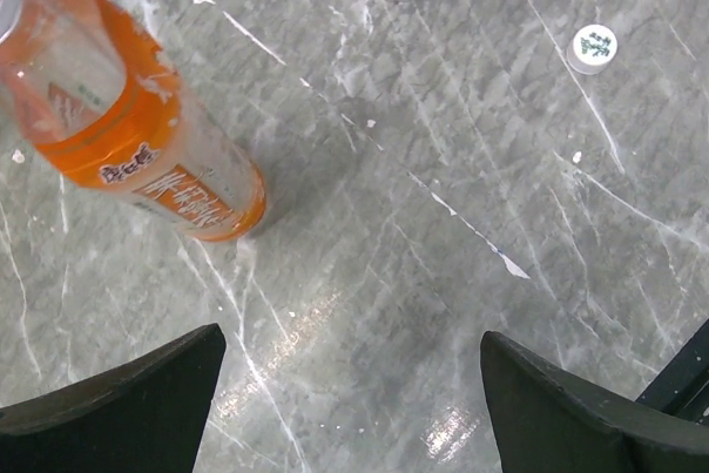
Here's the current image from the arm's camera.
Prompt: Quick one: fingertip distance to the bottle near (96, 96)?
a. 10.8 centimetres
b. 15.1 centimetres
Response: a. 10.8 centimetres

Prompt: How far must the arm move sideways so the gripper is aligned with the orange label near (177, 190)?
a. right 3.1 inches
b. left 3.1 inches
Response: b. left 3.1 inches

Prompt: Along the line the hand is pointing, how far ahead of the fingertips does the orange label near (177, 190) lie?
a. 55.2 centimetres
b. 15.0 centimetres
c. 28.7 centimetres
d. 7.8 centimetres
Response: d. 7.8 centimetres

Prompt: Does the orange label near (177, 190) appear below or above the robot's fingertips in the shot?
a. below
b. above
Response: b. above

